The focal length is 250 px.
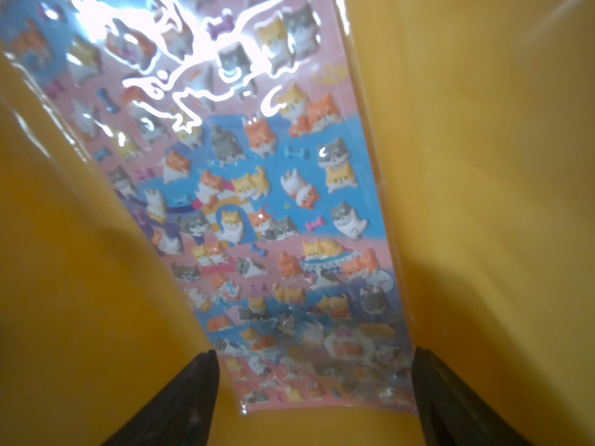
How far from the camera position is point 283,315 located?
11.8 centimetres

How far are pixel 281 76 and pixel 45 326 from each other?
0.103 meters

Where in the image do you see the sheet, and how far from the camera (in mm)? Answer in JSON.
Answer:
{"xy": [273, 232], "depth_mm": 102}

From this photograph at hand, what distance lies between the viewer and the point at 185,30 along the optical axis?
0.229 ft

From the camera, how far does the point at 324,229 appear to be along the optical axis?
9.8 centimetres

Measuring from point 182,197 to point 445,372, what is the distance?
0.335 feet

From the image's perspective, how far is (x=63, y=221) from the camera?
0.284 ft

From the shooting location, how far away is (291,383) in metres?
0.133

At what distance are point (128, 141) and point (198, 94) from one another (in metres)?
0.028

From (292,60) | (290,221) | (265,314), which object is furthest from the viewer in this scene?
(265,314)

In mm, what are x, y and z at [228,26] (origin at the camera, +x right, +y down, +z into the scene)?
(-18, -49, 68)

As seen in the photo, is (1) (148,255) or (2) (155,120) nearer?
(2) (155,120)

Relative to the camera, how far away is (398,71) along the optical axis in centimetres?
6.4

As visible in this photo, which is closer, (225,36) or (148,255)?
(225,36)

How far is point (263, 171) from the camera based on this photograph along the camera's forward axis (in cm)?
8.8

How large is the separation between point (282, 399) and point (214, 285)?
0.246 feet

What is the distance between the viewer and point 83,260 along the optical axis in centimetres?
9.2

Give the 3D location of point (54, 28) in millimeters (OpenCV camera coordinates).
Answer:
(-67, -50, 74)
